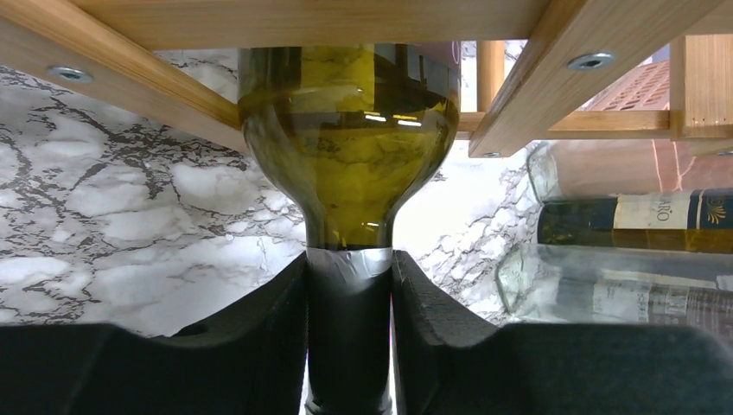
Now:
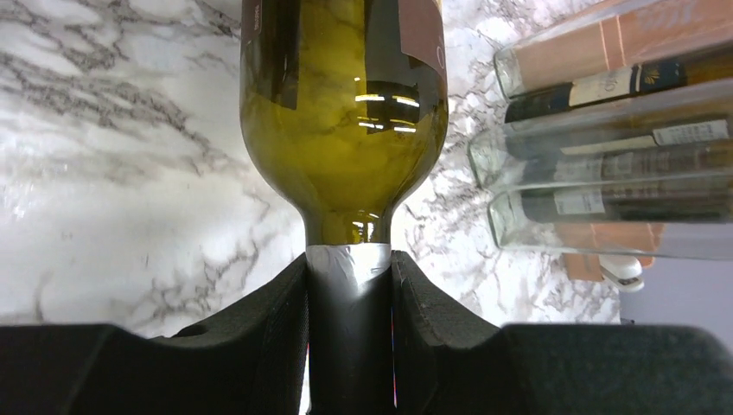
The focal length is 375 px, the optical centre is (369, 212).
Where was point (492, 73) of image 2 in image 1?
[525, 178]
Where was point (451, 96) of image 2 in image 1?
[479, 219]
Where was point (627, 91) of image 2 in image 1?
[684, 226]
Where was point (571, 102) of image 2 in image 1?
[616, 224]
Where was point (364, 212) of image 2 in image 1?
moved
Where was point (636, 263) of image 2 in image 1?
hidden
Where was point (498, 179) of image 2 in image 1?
[528, 297]
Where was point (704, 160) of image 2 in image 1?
out of view
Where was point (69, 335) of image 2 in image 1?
on the gripper
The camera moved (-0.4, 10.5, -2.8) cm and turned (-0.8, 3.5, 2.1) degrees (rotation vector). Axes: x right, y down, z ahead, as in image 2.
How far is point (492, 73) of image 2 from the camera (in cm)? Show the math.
In image 1: (525, 178)
Lens distortion: small
Corrected for the turn = (525, 178) rotated by (0.8, -3.5, -2.1) degrees = (498, 168)
Parallax in y = 168 − 73 = 95 px
Pixels from centre = 168 − 212 = -44 px
Depth = (focal length × move down − pixels from centre × move ahead) ÷ parallax = (375 × 10.5 − (-44) × (-2.8)) ÷ 95 = (3937.5 − 123.2) ÷ 95 = 3814.3 ÷ 95 = 40.2 cm
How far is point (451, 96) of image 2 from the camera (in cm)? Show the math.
In image 1: (479, 219)
Lens distortion: small
Corrected for the turn = (479, 219) rotated by (0.8, -3.5, -2.1) degrees = (455, 210)
Parallax in y = 210 − 96 = 114 px
Pixels from centre = 210 − 212 = -2 px
Depth = (focal length × move down − pixels from centre × move ahead) ÷ parallax = (375 × 10.5 − (-2) × (-2.8)) ÷ 114 = (3937.5 − 5.6) ÷ 114 = 3931.9 ÷ 114 = 34.5 cm
